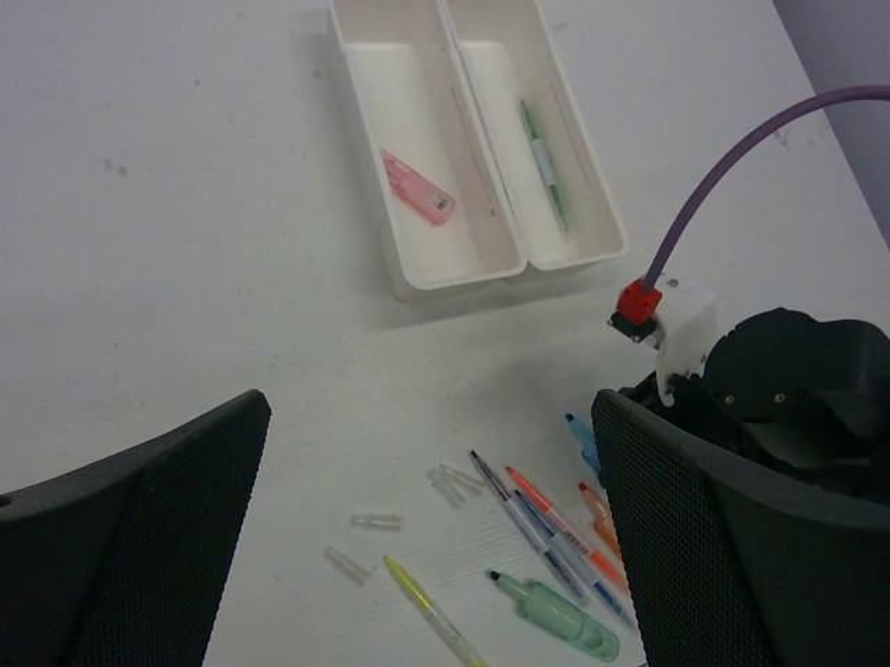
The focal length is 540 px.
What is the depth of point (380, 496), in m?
0.388
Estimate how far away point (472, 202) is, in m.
0.456
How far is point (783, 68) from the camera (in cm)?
68.4
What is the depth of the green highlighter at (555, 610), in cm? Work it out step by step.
True size ≈ 2.6 cm
Opposite edges: (544, 628), (564, 598)
Size in the image = √((564 − 544)² + (628 − 598)²) = 36 px
Distance from the camera = focal length × true size / size in the image = 540 × 2.6 / 36 = 39.0 cm
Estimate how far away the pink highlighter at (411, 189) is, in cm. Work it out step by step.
True size ≈ 2.9 cm
Opposite edges: (402, 202), (422, 175)
Size in the image = √((422 − 402)² + (202 − 175)²) = 34 px
Distance from the camera = focal length × true size / size in the image = 540 × 2.9 / 34 = 46.1 cm
